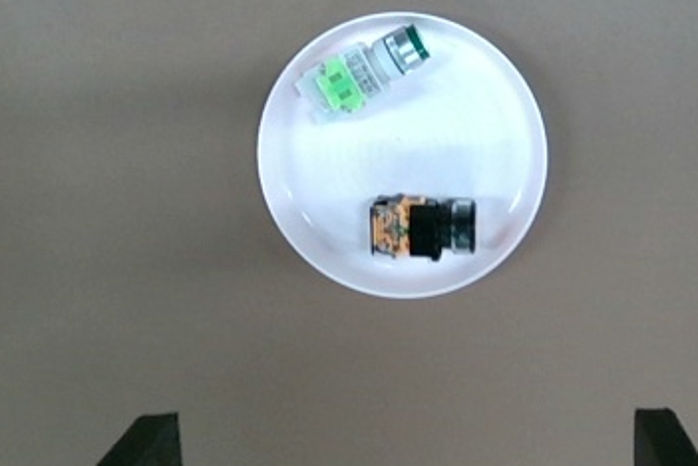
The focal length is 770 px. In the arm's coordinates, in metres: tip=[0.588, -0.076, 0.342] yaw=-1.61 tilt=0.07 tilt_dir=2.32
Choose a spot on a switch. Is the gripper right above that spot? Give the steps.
Switch: pixel (424, 230)
Spot straight below the gripper: (463, 147)
Error right in the image ~ -0.023 m
Error up in the image ~ -0.047 m
Image right, in the arm's axes = (cos(yaw), sin(yaw)) = (cos(-1.61), sin(-1.61)) = (-0.039, -0.999)
Image up, in the arm's axes = (-sin(yaw), cos(yaw)) = (0.999, -0.039)
Move = error right * image right + error up * image up = -0.023 * (-0.039, -0.999) + (-0.047) * (0.999, -0.039) = (-0.046, 0.025) m
New position = tip + move = (0.588, -0.076) + (-0.046, 0.025) = (0.542, -0.051) m
Distance to move = sqrt((-0.046)**2 + 0.025**2) = 0.052 m
Lined up (within 0.02 m)? 0.052 >= 0.02, so no
